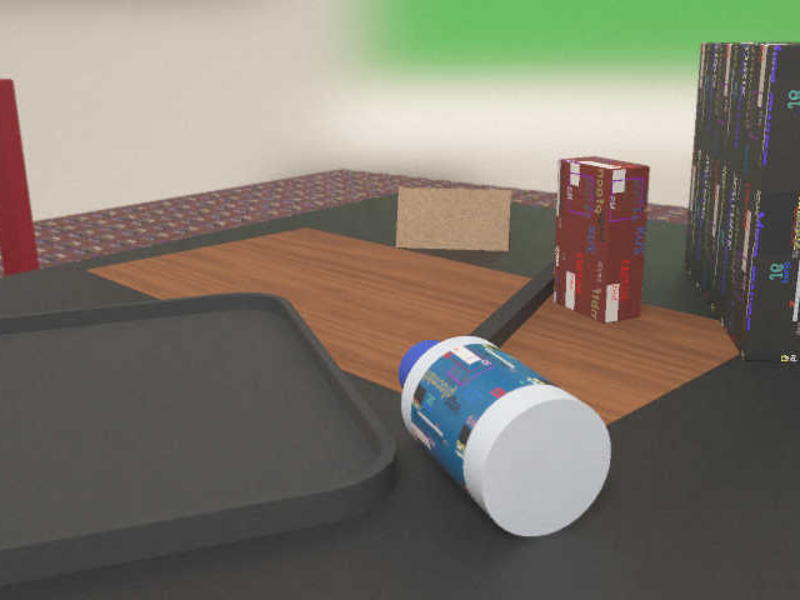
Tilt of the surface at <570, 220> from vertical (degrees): 0
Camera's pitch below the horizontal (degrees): 17
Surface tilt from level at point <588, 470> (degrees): 90
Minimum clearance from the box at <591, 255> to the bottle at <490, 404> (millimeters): 174
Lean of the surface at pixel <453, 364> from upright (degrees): 62
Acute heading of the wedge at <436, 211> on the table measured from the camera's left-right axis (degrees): 12
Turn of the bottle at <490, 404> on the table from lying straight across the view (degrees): 68
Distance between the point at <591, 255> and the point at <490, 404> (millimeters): 268
